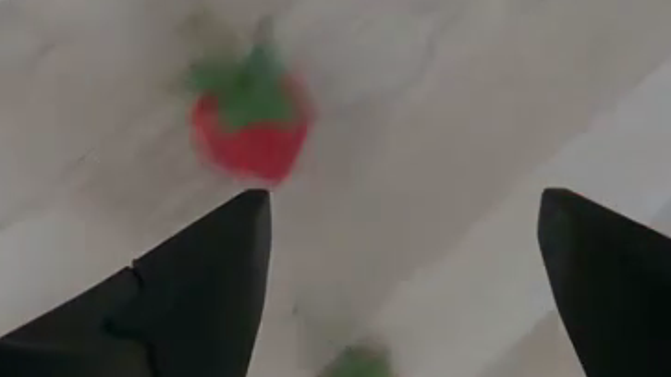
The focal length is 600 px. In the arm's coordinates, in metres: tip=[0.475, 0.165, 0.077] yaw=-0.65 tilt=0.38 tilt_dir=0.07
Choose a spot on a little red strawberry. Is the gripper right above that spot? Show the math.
Little red strawberry: pixel (250, 124)
Where the gripper would land: (317, 154)
Error right in the picture ≈ -0.023 m
Error up in the picture ≈ 0.012 m
Picture right, in the arm's axes = (cos(yaw), sin(yaw)) = (cos(-0.65), sin(-0.65)) = (0.796, -0.605)
Picture up, in the arm's axes = (-sin(yaw), cos(yaw)) = (0.605, 0.796)
Move = error right × picture right + error up × picture up = -0.023 × (0.796, -0.605) + 0.012 × (0.605, 0.796) = (-0.011, 0.023) m
New position = tip + move = (0.475, 0.165) + (-0.011, 0.023) = (0.464, 0.188) m
Distance to move = √((-0.011)² + 0.023²) = 0.025 m
Lined up (within 0.02 m)? 0.025 ≥ 0.02, so no
